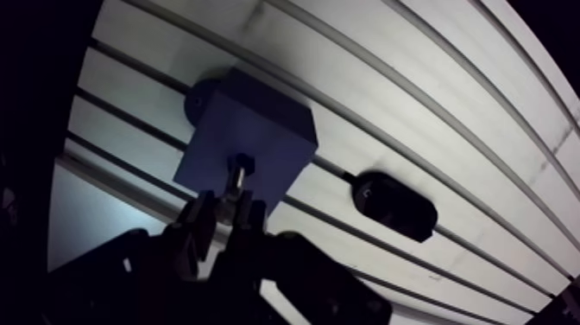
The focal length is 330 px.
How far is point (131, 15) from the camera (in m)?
0.227
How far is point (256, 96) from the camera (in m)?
0.225
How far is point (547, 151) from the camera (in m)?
0.295
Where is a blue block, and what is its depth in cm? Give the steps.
Pixel: (255, 123)
Edge pixels: (199, 122), (300, 172)
Size in pixels = sqrt((300 - 199)^2 + (172 - 122)^2) = 113 px
True size ≈ 7.4 cm
Depth = focal length * true size / size in pixels = 330 * 7.4 / 113 = 21.6 cm
